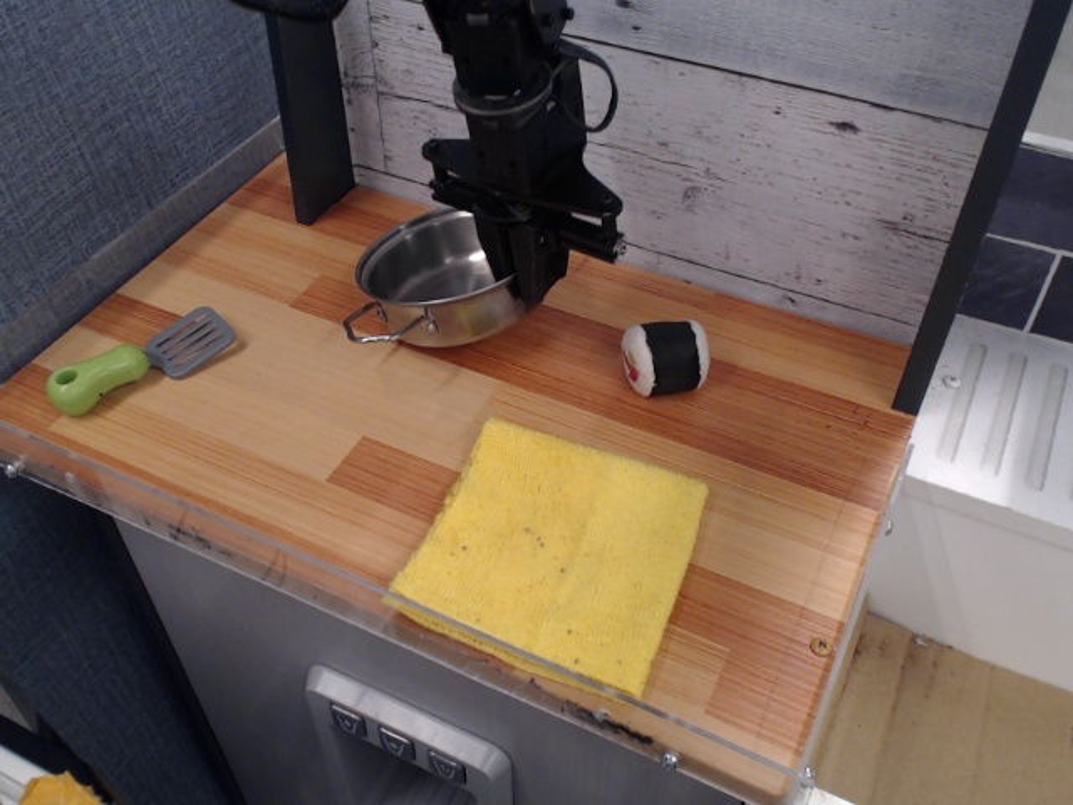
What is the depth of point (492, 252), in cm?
46.8
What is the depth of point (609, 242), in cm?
43.1
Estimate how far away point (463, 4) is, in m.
0.381
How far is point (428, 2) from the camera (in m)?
0.376
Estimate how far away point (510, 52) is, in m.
0.381
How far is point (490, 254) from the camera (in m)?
0.469
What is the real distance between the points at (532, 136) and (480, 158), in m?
0.028
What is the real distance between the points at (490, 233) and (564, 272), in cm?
4.6
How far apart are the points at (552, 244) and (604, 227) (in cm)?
3.1
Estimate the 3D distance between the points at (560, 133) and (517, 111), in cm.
4.0
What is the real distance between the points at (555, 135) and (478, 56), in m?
0.054
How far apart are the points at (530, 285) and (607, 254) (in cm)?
5.0
